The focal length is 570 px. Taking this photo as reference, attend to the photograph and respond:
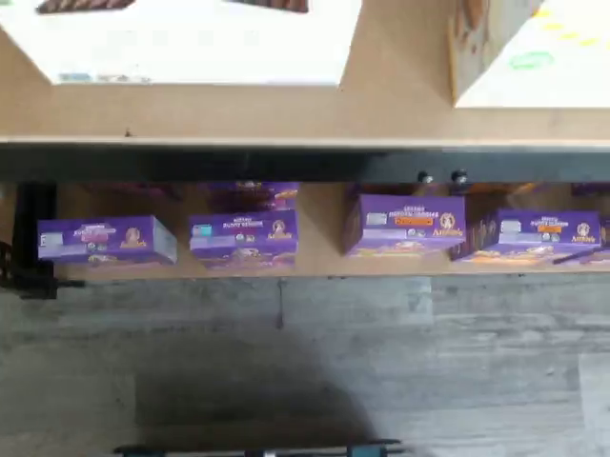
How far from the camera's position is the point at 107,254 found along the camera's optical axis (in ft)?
2.417

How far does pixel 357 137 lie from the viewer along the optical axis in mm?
293

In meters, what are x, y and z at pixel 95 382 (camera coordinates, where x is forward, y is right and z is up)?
(0.970, -0.365, -0.240)

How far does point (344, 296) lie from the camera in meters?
1.013

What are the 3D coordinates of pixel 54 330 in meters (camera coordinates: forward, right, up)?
(0.981, -0.438, -0.156)

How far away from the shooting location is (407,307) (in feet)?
3.333

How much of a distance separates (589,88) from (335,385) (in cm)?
78.7

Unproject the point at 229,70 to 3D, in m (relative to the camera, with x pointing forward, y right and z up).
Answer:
(0.274, -0.040, 0.080)

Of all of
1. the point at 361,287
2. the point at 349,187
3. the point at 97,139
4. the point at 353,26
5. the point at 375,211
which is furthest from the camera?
the point at 361,287

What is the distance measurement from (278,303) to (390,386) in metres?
0.240

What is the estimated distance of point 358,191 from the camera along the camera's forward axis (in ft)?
2.927

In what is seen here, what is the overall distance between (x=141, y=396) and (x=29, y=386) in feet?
0.611

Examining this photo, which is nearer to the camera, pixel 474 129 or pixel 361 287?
pixel 474 129

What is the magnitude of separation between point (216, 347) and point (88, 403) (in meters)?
0.228

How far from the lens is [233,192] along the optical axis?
83.6 cm

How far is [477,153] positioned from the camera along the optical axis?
1.038 feet

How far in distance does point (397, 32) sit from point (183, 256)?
0.696m

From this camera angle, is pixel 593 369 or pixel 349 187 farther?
pixel 593 369

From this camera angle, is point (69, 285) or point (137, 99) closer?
point (137, 99)

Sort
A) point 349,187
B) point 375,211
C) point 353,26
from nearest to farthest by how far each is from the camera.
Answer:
point 353,26, point 375,211, point 349,187

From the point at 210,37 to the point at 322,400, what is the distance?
2.707 ft

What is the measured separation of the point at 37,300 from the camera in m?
0.987

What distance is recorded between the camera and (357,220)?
792 millimetres
